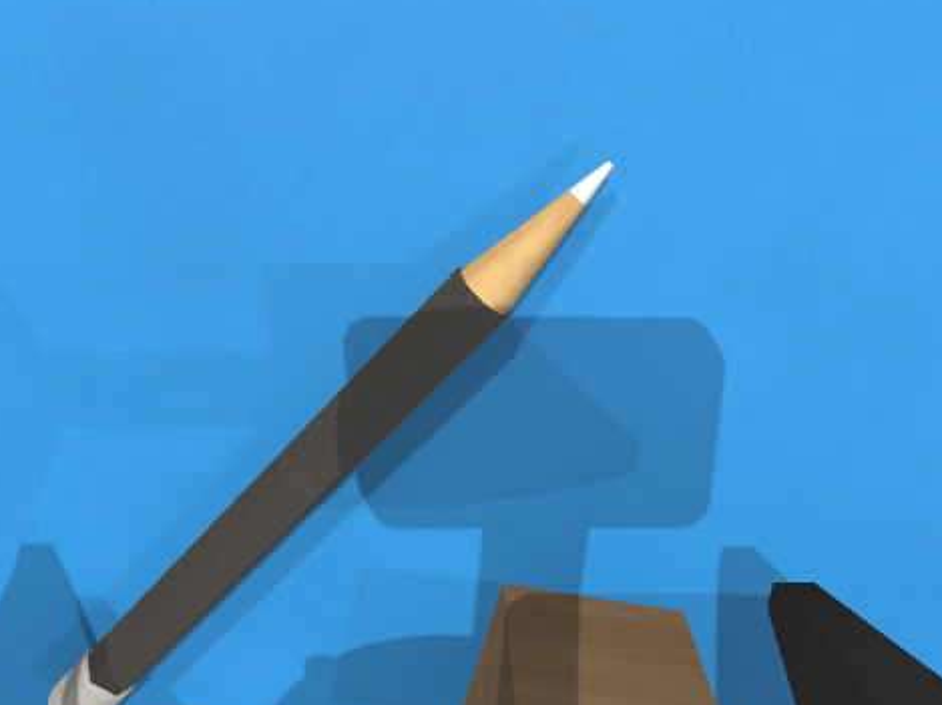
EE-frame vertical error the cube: down by 0.022 m
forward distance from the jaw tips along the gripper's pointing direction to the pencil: 0.012 m
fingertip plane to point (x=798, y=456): 0.021 m
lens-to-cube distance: 0.101 m
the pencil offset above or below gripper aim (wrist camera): up by 0.009 m
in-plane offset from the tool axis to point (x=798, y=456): right by 0.058 m / up by 0.002 m
